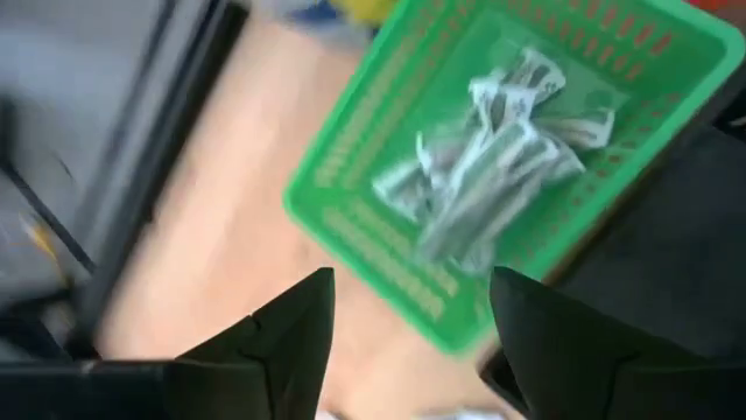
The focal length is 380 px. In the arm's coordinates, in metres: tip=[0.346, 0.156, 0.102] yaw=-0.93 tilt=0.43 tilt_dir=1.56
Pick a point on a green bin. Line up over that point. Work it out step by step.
Green bin: at (349, 222)
Where the gripper would land: (460, 233)
Gap right in the picture: about -0.055 m
Gap up in the picture: about 0.006 m
Picture right, in the arm's axes = (cos(yaw), sin(yaw)) = (cos(-0.93), sin(-0.93)) = (0.598, -0.802)
Picture up, in the arm's axes = (-sin(yaw), cos(yaw)) = (0.802, 0.598)
Move = gap right * picture right + gap up * picture up = -0.055 * (0.598, -0.802) + 0.006 * (0.802, 0.598) = (-0.028, 0.048) m
Target = tip + move = (0.346, 0.156) + (-0.028, 0.048) = (0.318, 0.204) m
Length of the move = sqrt((-0.028)^2 + 0.048^2) = 0.056 m
Lined up before moving (within 0.02 m)? 0.056 >= 0.02, so no
